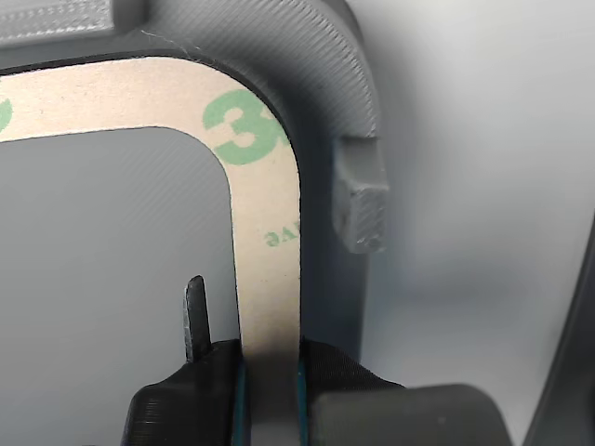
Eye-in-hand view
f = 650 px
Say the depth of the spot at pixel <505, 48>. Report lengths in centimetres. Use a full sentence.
From the viewpoint of this photo, the spot at pixel <505, 48> is 15.6cm away.
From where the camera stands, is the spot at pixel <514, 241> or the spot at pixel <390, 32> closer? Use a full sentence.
Looking at the spot at pixel <514, 241> and the spot at pixel <390, 32>, what sits nearer the lens is the spot at pixel <390, 32>.
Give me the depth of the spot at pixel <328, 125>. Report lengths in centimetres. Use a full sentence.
The spot at pixel <328, 125> is at a depth of 12.3cm.
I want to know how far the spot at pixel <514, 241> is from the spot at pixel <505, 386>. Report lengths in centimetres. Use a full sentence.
The spot at pixel <514, 241> and the spot at pixel <505, 386> are 6.3cm apart.
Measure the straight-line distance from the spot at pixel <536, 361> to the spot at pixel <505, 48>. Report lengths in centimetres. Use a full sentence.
distance from the spot at pixel <536, 361> to the spot at pixel <505, 48> is roughly 11.5cm
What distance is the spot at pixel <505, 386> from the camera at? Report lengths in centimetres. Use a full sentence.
Looking through the camera, the spot at pixel <505, 386> is about 22.0cm away.
